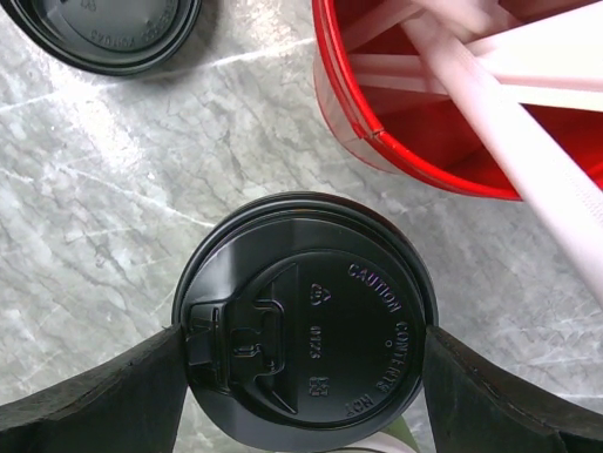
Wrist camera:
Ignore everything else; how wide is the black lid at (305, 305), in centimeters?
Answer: 8.0
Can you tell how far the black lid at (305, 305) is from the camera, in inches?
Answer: 5.6
